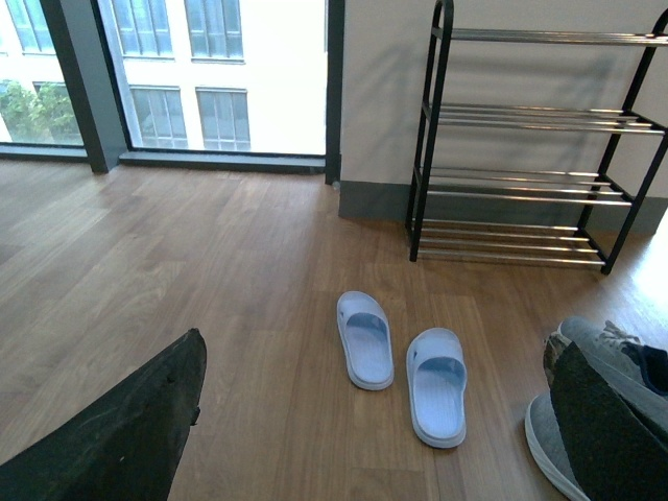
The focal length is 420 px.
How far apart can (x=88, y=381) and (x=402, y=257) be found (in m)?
0.73

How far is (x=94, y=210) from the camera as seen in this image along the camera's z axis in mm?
1301

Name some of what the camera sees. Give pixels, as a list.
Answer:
- shoe rack [527, 146]
- sneaker [553, 450]

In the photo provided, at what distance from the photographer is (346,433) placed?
0.65 meters

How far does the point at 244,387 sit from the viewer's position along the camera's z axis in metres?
0.72

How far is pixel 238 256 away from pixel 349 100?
518 mm

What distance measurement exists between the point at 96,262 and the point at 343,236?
0.64 meters

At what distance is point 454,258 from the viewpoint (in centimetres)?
107.5

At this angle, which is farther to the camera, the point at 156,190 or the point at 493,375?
the point at 156,190

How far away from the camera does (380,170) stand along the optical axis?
1.22m

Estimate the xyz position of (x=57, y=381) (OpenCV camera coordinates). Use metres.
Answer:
(-0.481, 0.219, 0.721)

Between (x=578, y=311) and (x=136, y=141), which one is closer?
(x=578, y=311)

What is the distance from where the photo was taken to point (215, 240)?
1139 millimetres

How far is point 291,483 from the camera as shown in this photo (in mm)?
580

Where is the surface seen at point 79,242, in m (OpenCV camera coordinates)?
(-0.690, -0.036, 1.126)

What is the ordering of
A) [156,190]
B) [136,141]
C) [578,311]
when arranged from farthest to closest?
1. [136,141]
2. [156,190]
3. [578,311]

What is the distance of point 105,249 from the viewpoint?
1.09 m

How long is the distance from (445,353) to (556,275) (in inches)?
18.65
